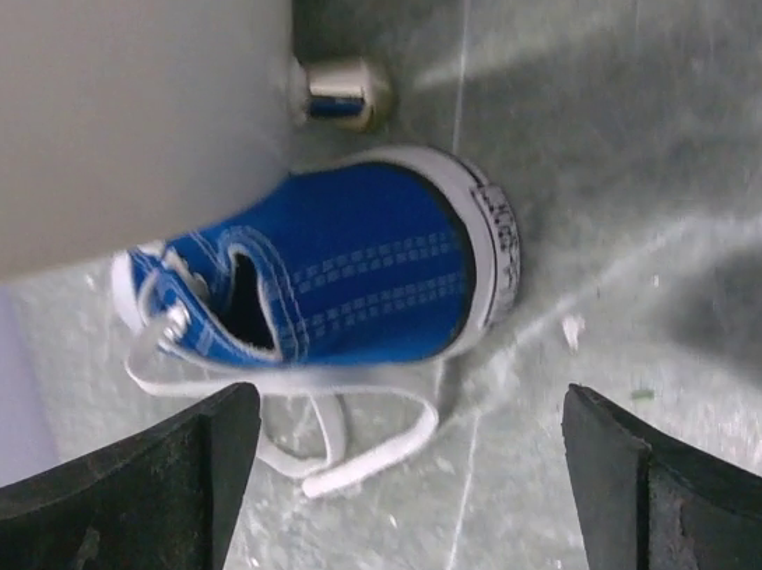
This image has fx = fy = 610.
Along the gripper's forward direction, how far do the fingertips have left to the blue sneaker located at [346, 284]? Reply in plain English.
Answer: The forward distance from the fingertips along the gripper's pointing direction to the blue sneaker located at [346, 284] is 0.021 m.
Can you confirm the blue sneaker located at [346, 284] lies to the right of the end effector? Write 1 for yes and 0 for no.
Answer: 0
